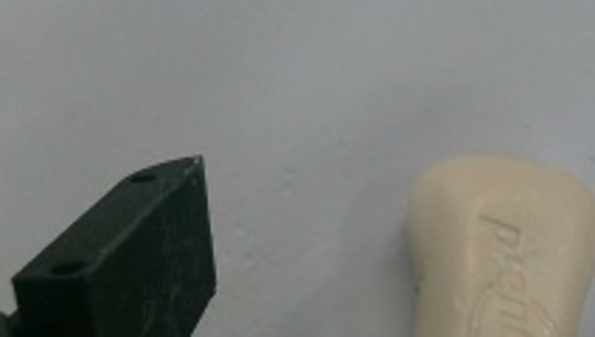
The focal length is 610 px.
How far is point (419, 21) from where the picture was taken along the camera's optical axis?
191mm

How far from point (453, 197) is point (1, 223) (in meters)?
0.123

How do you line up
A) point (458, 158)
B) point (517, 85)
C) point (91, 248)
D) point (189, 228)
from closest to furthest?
point (91, 248) → point (189, 228) → point (458, 158) → point (517, 85)

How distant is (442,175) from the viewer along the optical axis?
0.154 meters

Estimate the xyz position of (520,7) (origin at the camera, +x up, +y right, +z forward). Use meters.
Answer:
(0.052, 0.072, 0.191)

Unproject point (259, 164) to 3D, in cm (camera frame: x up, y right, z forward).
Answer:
(0.1, -1.0, 18.0)

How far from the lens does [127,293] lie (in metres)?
0.082

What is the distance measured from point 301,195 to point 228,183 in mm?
21

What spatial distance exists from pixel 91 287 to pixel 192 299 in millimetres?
29

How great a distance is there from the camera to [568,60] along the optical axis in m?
0.184

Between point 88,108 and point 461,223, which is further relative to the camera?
point 88,108

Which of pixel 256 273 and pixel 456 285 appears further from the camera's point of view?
pixel 256 273

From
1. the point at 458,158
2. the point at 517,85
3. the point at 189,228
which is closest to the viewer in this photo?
the point at 189,228

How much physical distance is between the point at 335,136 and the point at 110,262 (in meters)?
0.110

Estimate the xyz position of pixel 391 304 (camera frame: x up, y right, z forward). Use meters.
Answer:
(-0.038, 0.026, 0.165)

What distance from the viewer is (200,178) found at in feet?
0.349

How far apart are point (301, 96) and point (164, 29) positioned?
0.047m

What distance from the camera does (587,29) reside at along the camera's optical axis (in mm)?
187

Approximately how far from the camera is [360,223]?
0.566ft

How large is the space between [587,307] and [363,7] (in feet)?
0.372

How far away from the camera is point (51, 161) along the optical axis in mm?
185

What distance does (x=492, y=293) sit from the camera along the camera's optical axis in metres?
0.135

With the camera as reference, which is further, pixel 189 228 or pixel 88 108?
pixel 88 108
